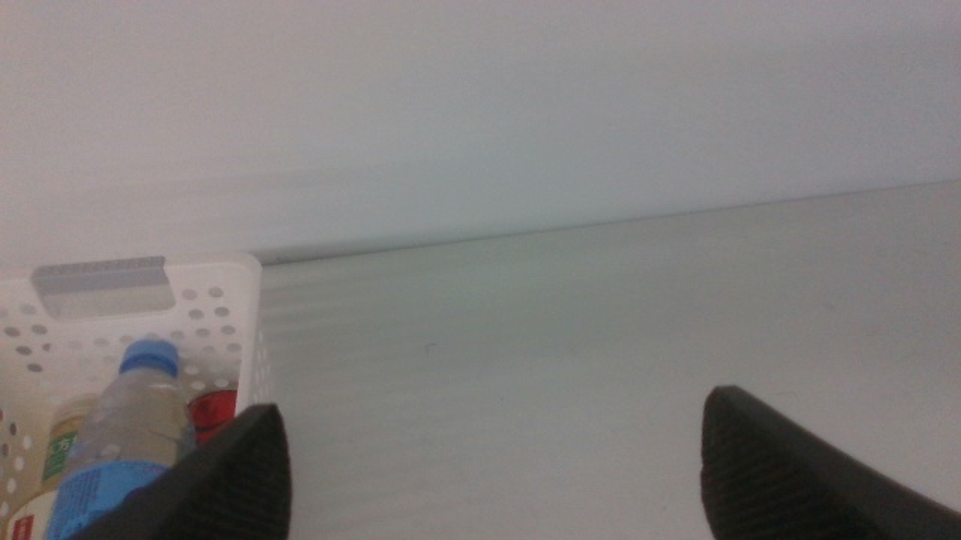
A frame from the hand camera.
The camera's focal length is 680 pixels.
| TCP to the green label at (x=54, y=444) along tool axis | 10.3 in |
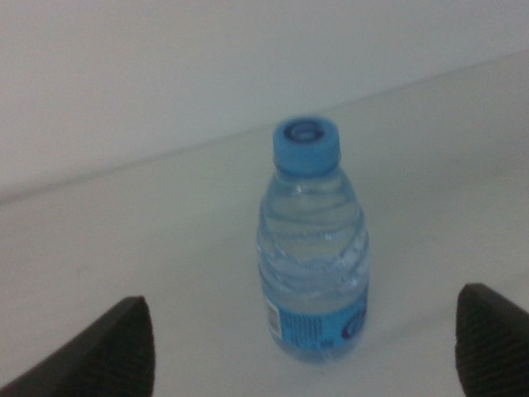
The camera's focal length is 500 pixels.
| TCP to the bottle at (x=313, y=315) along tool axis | 5.7 in |
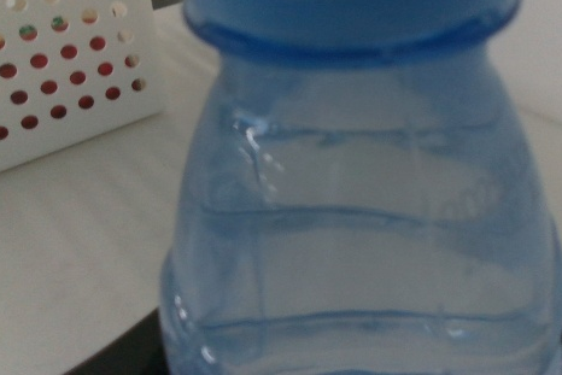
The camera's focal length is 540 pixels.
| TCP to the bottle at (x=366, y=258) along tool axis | 5.2 in |
